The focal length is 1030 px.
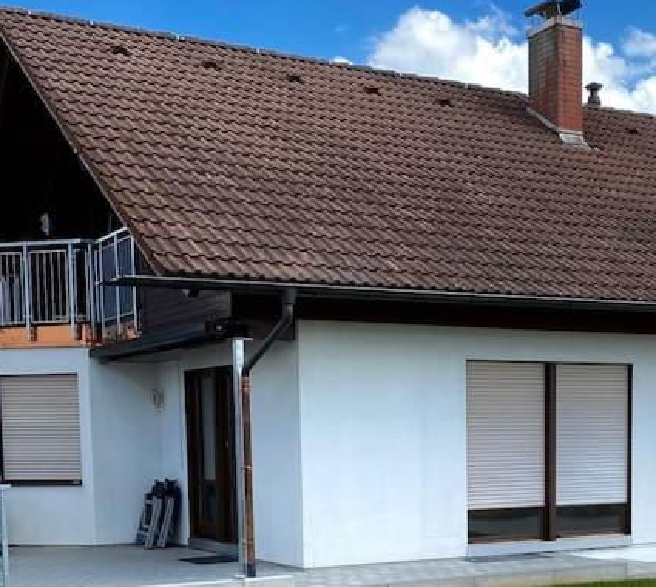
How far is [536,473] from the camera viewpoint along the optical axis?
1114 centimetres

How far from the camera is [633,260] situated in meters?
11.9

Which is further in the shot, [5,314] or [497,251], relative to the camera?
[5,314]

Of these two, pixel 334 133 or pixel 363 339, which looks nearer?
pixel 363 339

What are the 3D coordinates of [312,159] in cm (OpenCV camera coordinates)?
(-17, -154, 1192)

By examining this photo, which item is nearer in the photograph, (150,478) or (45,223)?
(150,478)

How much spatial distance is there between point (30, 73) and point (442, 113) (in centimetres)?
565

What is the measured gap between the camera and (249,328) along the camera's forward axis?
974 centimetres

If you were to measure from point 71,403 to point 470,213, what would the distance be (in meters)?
5.54

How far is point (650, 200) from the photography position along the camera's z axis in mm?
13897

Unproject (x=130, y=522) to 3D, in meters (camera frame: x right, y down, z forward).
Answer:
(-2.41, 2.81, 12.81)

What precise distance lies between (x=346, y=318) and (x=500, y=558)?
9.88 ft

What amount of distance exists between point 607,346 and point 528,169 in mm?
3136

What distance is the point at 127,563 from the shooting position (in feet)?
35.7

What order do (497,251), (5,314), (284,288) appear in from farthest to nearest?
1. (5,314)
2. (497,251)
3. (284,288)

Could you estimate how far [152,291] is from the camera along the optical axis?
39.0 ft

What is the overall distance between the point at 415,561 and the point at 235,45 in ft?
25.2

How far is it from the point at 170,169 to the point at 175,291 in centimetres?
136

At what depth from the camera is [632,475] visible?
11528 mm

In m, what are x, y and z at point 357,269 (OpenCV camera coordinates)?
(0.29, -0.23, 9.94)

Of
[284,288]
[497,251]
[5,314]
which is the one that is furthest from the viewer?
[5,314]

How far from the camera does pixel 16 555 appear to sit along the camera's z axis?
39.2 feet

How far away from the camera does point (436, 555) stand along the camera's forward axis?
10.4 metres
